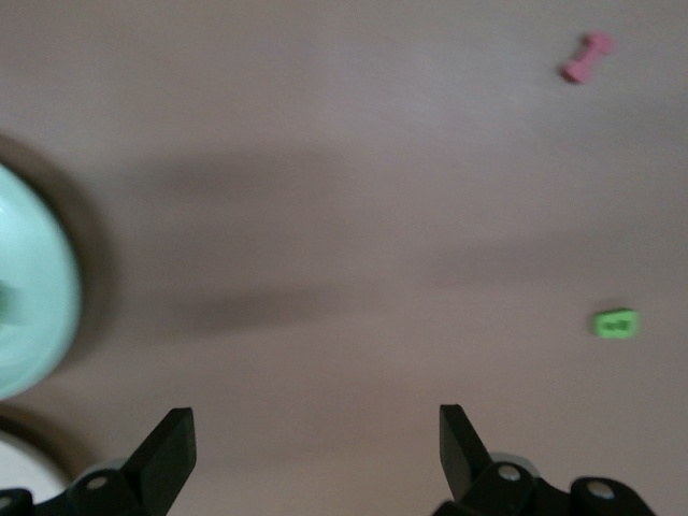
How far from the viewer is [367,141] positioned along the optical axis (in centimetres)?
29.6

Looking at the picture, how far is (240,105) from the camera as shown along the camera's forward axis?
0.932ft

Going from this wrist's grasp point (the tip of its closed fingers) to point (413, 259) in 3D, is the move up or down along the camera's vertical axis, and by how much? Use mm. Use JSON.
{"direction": "up", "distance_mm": 60}

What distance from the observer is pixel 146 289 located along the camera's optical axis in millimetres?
316

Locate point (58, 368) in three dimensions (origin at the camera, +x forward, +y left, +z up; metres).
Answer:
(0.329, 0.230, -0.087)

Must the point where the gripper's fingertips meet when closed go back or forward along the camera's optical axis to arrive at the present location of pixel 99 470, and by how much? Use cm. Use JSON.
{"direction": "back", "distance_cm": 6.0}

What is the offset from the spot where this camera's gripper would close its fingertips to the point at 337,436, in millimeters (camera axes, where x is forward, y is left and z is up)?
(200, -2, -96)

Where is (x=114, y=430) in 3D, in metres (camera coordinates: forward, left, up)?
(0.348, 0.196, -0.144)

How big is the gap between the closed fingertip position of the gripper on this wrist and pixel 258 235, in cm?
17.4

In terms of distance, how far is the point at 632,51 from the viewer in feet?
0.95

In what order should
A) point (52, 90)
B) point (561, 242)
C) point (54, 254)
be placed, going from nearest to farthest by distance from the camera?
point (52, 90), point (54, 254), point (561, 242)

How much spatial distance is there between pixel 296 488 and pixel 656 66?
44.5cm

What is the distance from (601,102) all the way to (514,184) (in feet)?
0.27

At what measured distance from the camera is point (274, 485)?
374 mm

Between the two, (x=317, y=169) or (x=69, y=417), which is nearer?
(x=317, y=169)

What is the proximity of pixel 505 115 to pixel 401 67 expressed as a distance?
8.3cm

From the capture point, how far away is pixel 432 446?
0.37 m

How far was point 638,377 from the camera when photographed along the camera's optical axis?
0.37 m

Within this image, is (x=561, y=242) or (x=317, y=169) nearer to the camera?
(x=317, y=169)

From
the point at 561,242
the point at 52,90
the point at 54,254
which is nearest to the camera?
the point at 52,90

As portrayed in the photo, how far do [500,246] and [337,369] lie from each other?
0.16 m

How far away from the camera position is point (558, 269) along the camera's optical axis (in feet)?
1.09

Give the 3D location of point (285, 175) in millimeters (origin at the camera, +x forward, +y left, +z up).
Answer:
(299, 44, 60)

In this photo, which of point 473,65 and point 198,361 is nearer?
point 473,65

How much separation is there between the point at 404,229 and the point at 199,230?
6.01 inches

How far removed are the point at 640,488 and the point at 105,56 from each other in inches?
22.95

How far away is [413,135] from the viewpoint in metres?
0.30
